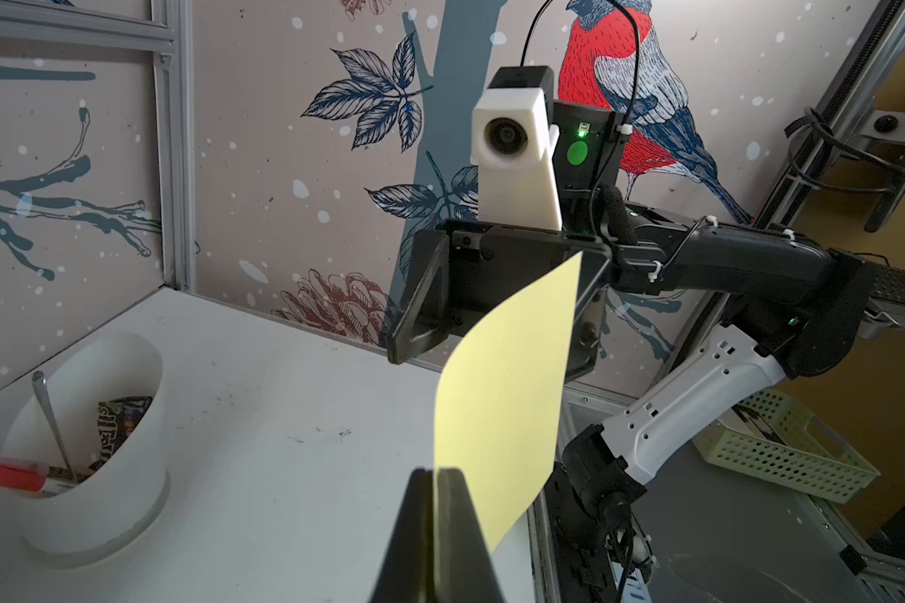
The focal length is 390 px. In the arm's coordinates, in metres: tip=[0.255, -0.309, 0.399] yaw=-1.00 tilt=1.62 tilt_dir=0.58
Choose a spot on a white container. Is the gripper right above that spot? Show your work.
White container: at (80, 524)
Going straight down, the gripper lands at: (443, 484)
Error right in the image ≈ -0.258 m
Error up in the image ≈ 0.156 m (measured in the arm's xy plane; from this camera angle, the point appears below the landing spot)
Image right, in the arm's axes = (cos(yaw), sin(yaw)) = (cos(-1.00), sin(-1.00)) = (0.540, -0.841)
Image up, in the arm's axes = (-sin(yaw), cos(yaw)) = (0.841, 0.540)
Move = error right × image right + error up × image up = -0.258 × (0.540, -0.841) + 0.156 × (0.841, 0.540) = (-0.008, 0.301) m
New position = tip + move = (0.255, -0.309) + (-0.008, 0.301) = (0.247, -0.008) m
Distance to move = √((-0.008)² + 0.301²) = 0.301 m
Lined up (within 0.02 m)? 0.301 ≥ 0.02, so no
